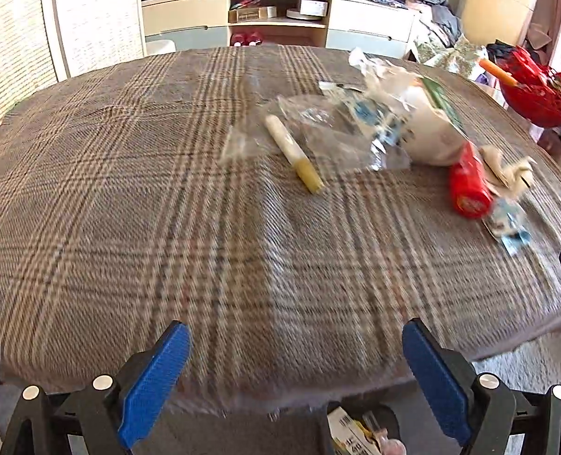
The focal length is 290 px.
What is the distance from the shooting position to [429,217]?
193 millimetres

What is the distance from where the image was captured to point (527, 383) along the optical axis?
1.351ft

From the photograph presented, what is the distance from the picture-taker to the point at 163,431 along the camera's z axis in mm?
369

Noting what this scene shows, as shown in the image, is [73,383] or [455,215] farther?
[455,215]

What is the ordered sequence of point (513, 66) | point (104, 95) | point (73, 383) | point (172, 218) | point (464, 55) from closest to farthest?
point (73, 383) → point (172, 218) → point (104, 95) → point (513, 66) → point (464, 55)

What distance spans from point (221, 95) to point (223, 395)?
0.295 metres

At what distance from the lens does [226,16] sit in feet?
3.712

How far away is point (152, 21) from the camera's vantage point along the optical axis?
3.509 ft

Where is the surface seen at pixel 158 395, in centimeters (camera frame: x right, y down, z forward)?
(-4.0, 5.3, 7.5)

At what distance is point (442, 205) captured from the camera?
0.668ft

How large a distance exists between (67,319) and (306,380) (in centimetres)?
14.3

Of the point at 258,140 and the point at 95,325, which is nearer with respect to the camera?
the point at 95,325

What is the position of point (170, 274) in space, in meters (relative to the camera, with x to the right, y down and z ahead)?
(-0.063, 0.026, 0.155)

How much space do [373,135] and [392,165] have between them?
36 mm

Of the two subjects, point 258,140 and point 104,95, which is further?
point 104,95

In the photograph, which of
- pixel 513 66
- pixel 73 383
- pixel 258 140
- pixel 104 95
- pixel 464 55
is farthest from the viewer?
pixel 464 55

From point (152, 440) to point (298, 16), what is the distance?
173.9 cm

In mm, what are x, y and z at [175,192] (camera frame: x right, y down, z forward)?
(-76, -25, 197)

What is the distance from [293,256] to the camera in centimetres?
16.6

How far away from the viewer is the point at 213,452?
0.358 meters

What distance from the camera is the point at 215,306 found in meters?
0.144

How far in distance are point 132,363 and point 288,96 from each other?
301mm

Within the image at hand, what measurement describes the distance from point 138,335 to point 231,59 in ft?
1.362
